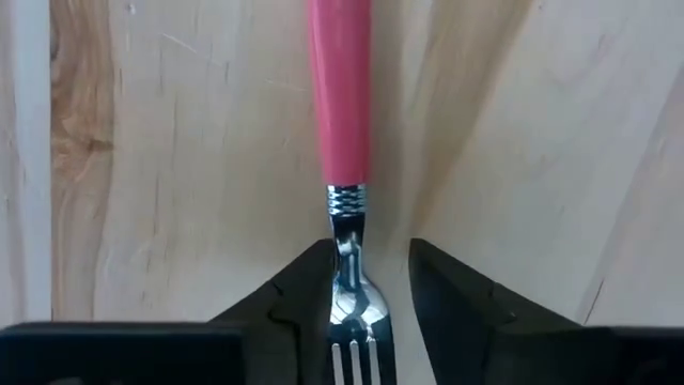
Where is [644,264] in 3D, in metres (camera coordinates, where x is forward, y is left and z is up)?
(0.117, -0.103, -0.024)

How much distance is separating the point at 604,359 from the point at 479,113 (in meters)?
0.073

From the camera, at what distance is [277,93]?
0.087 metres

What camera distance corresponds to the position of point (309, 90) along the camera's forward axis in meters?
0.088

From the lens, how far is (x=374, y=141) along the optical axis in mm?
93

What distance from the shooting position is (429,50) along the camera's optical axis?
0.289 ft

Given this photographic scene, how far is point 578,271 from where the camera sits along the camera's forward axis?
115 mm

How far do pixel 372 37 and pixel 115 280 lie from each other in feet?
0.324

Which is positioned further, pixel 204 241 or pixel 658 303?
pixel 658 303

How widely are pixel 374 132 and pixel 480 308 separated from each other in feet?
0.165

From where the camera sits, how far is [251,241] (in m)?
0.098

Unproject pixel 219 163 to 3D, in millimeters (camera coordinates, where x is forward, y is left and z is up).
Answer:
(91, 33, 8)

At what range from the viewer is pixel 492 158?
3.98 inches

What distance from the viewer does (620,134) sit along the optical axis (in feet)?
0.339

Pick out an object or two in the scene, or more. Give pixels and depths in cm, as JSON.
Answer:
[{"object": "pink handle", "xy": [340, 86], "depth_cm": 8.2}]

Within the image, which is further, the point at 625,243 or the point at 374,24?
the point at 625,243

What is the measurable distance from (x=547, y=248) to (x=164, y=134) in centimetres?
12.0
